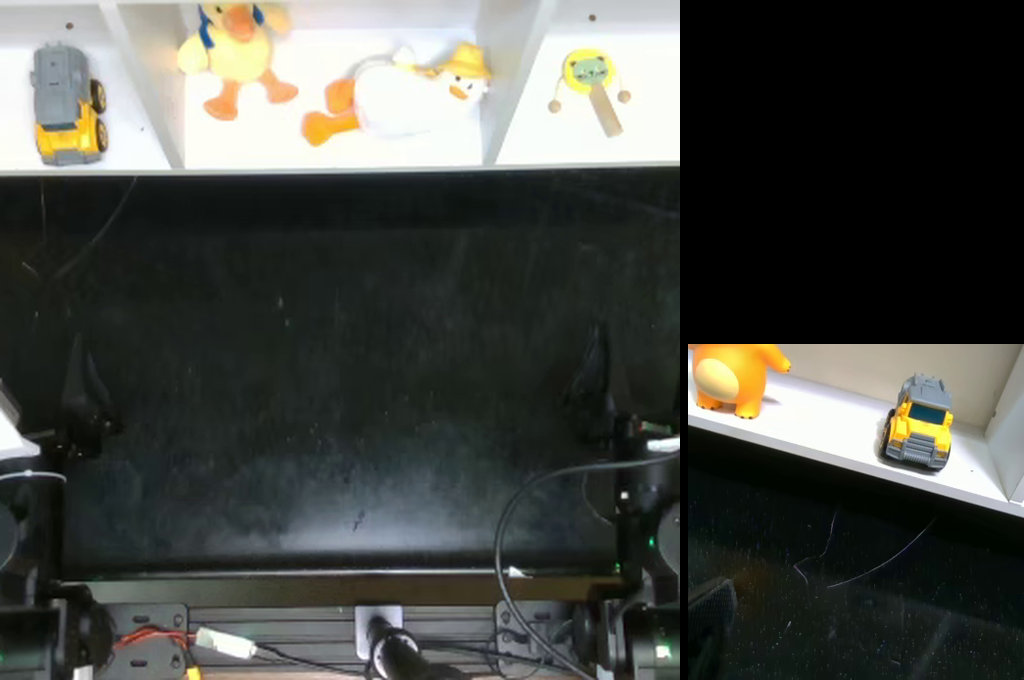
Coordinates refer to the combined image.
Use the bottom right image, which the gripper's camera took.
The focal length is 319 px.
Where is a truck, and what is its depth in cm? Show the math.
Position in the image: (920, 421)
Edges: (912, 462), (933, 377)
Apparent size = √((933 − 912)² + (462 − 377)²) = 88 px
Actual size ≈ 7.9 cm
Distance from the camera = focal length × actual size ÷ apparent size = 319 × 7.9 ÷ 88 = 28.6 cm
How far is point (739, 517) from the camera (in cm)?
33.8
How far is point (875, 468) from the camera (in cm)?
30.1
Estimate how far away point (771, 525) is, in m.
0.339
